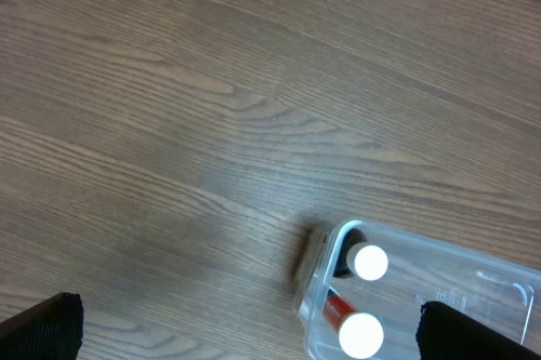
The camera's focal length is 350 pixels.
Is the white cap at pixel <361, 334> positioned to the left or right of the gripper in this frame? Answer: Right
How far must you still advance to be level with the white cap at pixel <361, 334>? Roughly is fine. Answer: 12 cm
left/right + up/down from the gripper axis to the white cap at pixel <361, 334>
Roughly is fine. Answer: Right: 9 cm, then down: 14 cm
